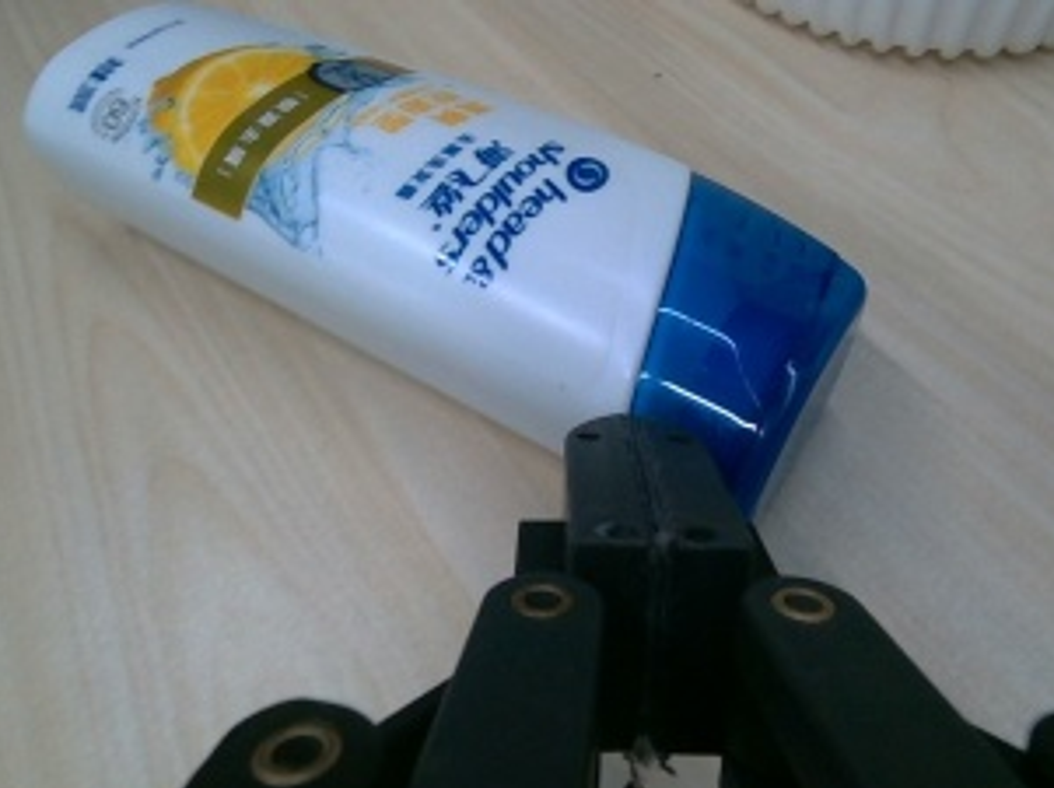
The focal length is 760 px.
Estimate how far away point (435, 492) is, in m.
0.138
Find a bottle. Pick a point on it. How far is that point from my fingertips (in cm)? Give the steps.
Where the fingertips would meet: pixel (612, 464), depth: about 11.2 cm
Bottle: pixel (390, 194), depth: about 12.7 cm
Forward = object depth - fingertip depth = 12.7 - 11.2 = 1.5 cm
Right of the fingertips: about -3.6 cm
Down from the fingertips: about -4.4 cm
Distance = sqrt(forward^2 + right^2 + down^2) = sqrt(1.5^2 + (-3.6)^2 + (-4.4)^2) = 5.9 cm
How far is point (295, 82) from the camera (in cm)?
14.2
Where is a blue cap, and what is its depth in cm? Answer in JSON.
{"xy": [751, 316], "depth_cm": 11.1}
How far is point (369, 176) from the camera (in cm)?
12.9
